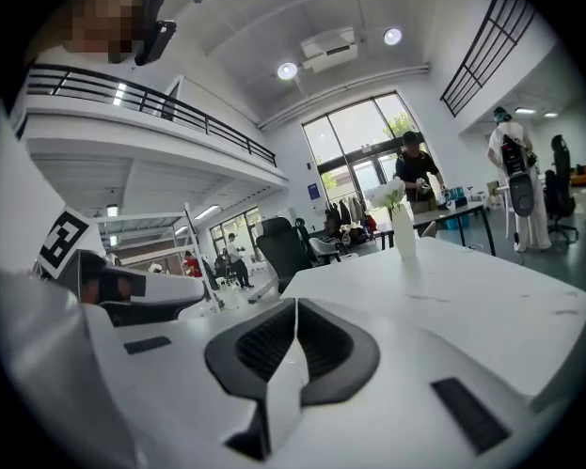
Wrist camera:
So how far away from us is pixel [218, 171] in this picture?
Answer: 2.22 m
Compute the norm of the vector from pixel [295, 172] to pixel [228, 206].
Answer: 2.93 m
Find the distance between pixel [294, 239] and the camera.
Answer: 1.49 m
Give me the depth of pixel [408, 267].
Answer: 0.38 m
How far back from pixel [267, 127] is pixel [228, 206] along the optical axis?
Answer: 1.09 m
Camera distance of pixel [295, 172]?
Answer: 4.25 m
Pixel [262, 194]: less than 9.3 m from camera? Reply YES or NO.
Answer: YES
